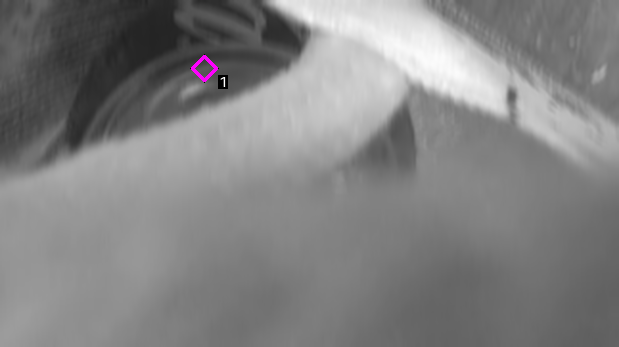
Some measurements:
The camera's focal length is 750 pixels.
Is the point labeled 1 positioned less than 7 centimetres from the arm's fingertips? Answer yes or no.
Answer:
yes
